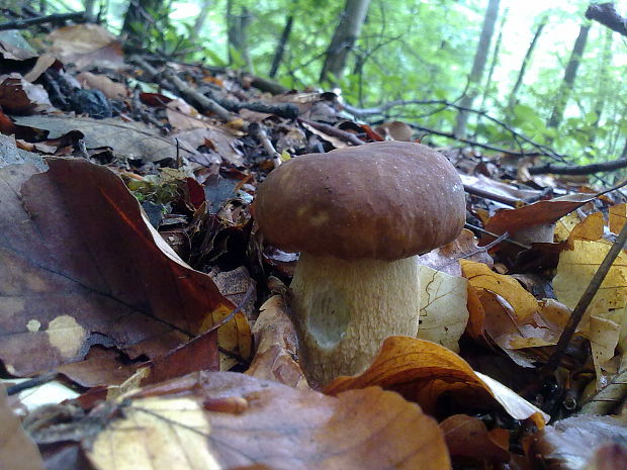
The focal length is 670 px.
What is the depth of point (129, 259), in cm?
23.0
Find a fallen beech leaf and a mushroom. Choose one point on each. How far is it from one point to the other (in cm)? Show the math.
Fallen beech leaf: pixel (434, 379), depth ≈ 22.2 cm
Mushroom: pixel (358, 245), depth ≈ 22.7 cm
Gap in the image plane ≈ 5.1 cm
Depth gap = 22.7 - 22.2 = 0.5 cm
Distance = √(gap in the image plane² + depth gap²) = √(5.1² + 0.5²) = 5.1 cm
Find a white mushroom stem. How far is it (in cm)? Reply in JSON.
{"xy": [351, 311], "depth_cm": 25.5}
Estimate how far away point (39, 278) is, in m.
0.218
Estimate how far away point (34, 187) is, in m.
0.224
